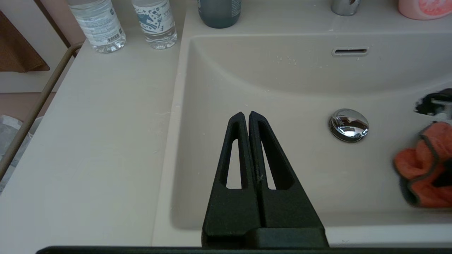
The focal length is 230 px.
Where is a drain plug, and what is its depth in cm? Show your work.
Pixel: (348, 125)
Edge pixels: (331, 116), (365, 135)
Apparent size = √((365 − 331)² + (135 − 116)²) = 39 px
Real size ≈ 6.8 cm
Depth = focal length × real size ÷ apparent size = 230 × 6.8 ÷ 39 = 40.1 cm
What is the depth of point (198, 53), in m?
0.41
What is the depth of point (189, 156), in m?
0.29
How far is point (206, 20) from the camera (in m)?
0.40
